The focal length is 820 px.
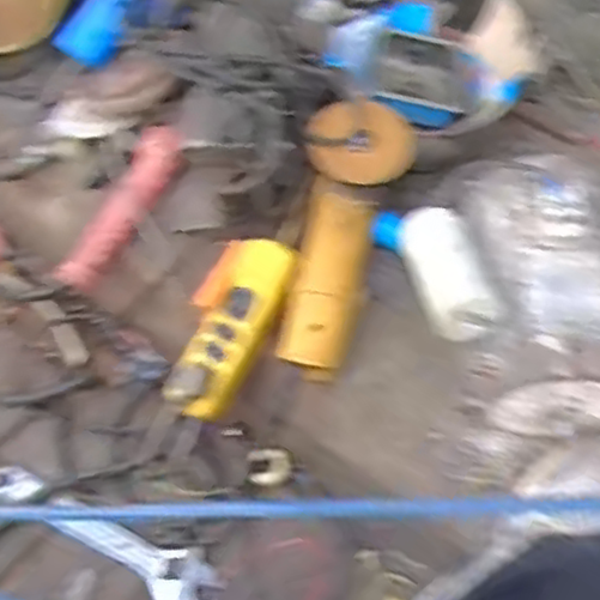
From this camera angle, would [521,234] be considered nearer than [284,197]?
Yes

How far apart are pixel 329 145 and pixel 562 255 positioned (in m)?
0.295

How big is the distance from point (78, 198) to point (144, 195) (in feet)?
0.317

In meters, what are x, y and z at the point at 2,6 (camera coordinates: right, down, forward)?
(-0.365, -0.363, 1.034)

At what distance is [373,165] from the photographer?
0.838 meters

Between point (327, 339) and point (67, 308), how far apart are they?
0.378 metres

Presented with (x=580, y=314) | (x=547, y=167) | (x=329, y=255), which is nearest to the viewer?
(x=580, y=314)

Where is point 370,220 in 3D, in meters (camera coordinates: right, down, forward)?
(0.073, -0.081, 0.833)

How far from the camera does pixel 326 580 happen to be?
0.882 metres

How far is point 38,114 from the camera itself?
983 millimetres

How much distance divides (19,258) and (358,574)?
0.583 meters

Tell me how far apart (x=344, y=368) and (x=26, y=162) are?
1.468 feet

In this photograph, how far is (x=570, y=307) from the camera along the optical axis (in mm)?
650

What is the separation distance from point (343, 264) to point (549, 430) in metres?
0.261

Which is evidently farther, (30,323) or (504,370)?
(30,323)

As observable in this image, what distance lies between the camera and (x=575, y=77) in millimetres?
983

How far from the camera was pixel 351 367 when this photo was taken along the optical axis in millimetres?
822

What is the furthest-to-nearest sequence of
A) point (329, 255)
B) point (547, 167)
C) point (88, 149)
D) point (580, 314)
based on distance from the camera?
point (88, 149)
point (329, 255)
point (547, 167)
point (580, 314)

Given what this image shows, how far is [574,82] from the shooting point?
0.981 meters

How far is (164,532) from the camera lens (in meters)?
0.919

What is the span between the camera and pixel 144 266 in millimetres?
903

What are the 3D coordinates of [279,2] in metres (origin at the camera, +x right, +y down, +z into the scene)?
(-0.022, -0.334, 0.913)

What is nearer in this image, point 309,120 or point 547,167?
point 547,167
